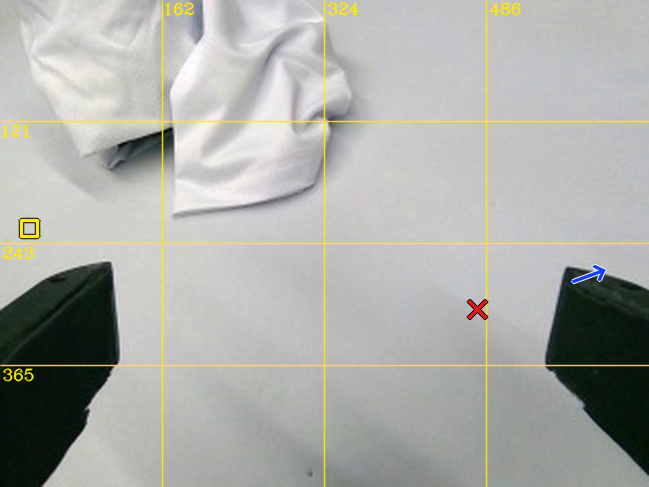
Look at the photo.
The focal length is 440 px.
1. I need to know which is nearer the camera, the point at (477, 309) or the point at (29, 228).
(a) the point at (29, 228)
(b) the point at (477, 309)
b
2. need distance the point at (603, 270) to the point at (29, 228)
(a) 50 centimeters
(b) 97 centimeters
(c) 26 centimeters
c
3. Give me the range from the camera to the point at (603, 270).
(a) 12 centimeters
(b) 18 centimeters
b
